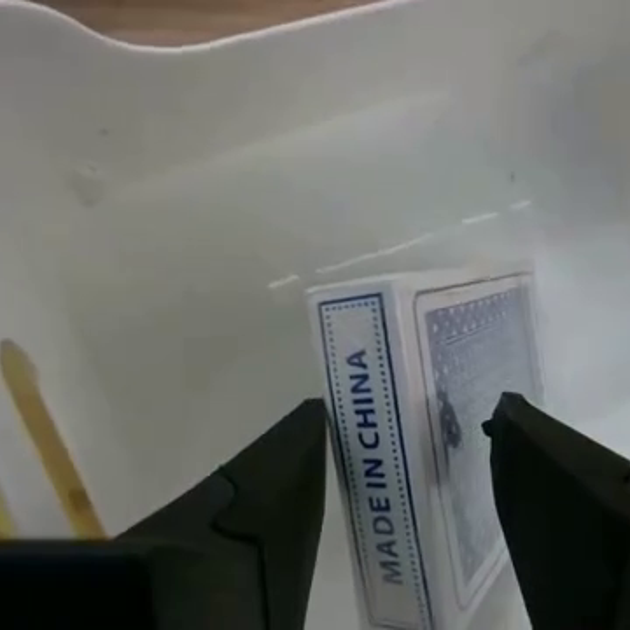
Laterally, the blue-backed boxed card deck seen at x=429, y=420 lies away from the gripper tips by 0.3cm right.
